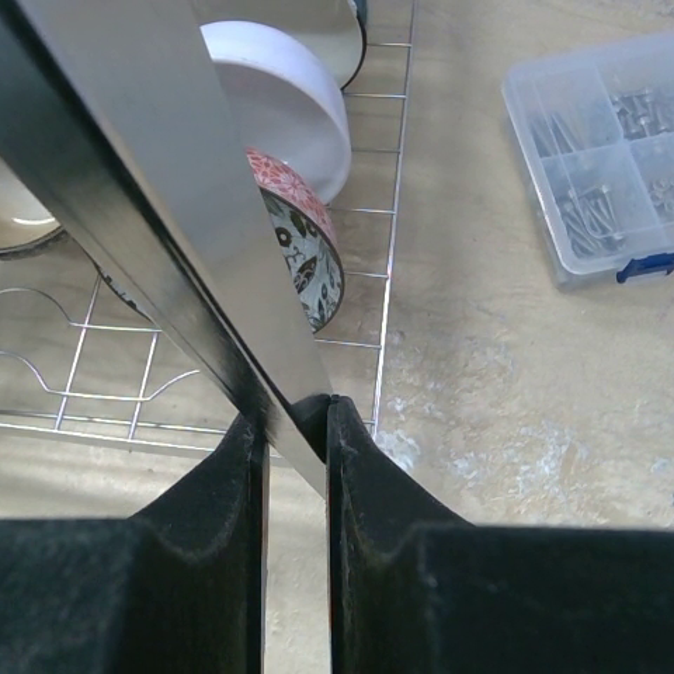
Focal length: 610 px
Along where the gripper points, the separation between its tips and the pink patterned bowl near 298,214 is 0.134m.
